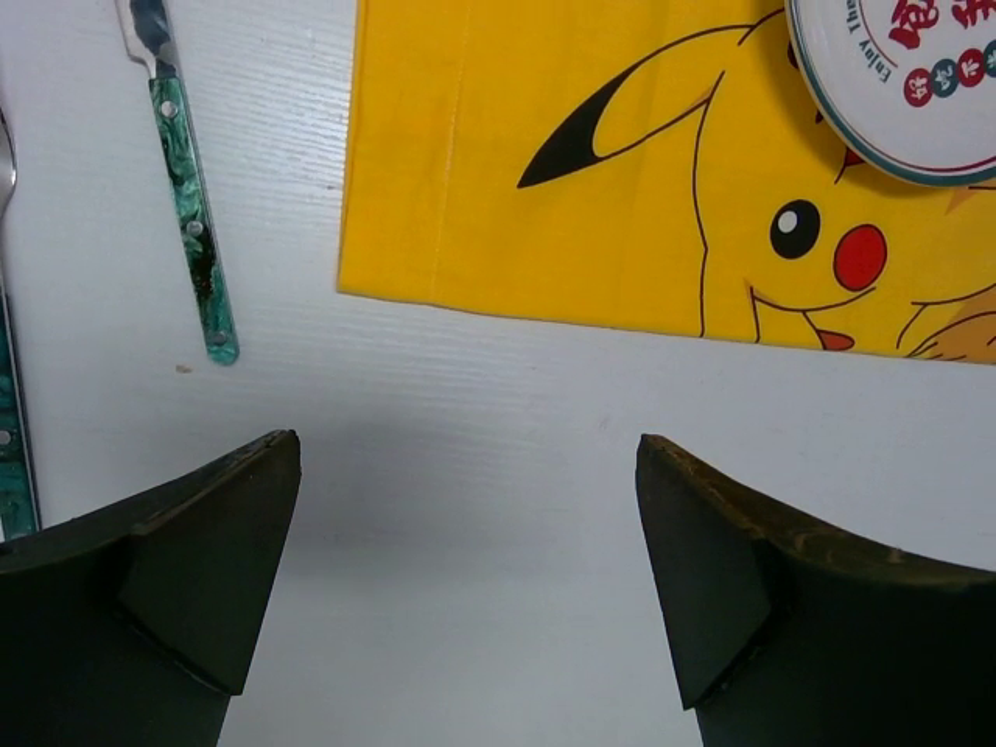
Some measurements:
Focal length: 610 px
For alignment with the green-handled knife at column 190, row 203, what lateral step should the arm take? Left 11.6 centimetres
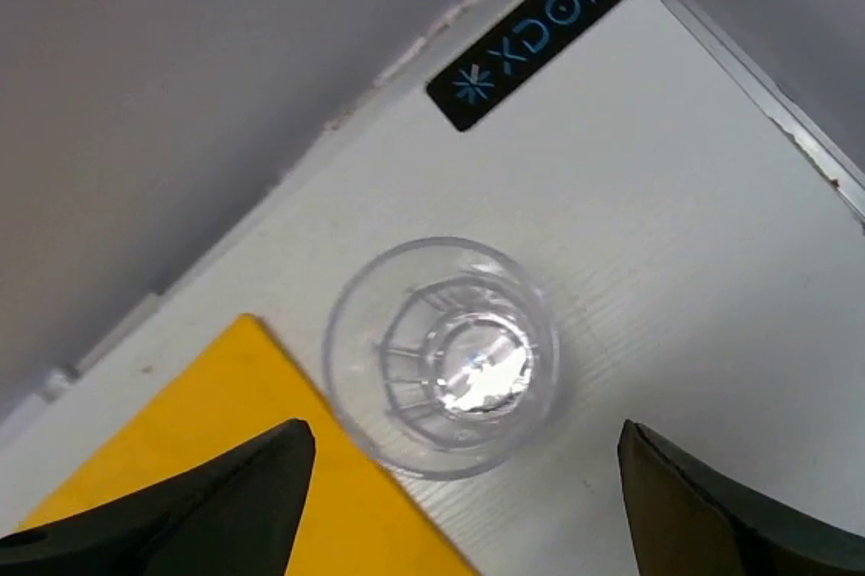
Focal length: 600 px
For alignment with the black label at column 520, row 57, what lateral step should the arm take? Right 2.0 centimetres
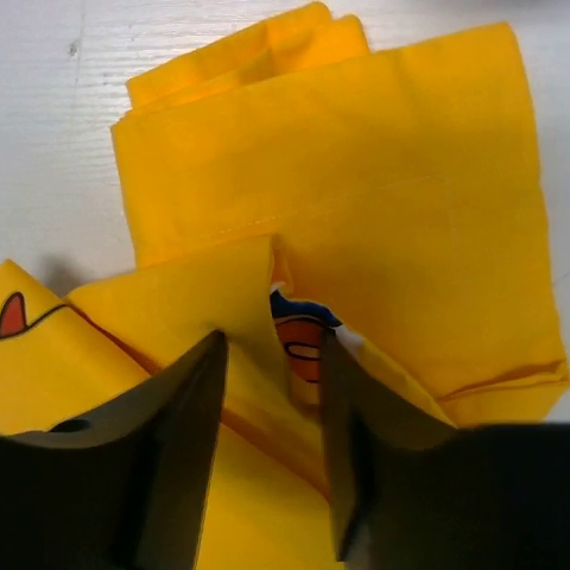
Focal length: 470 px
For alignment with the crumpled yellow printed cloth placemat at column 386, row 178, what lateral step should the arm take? Right 3.9 centimetres
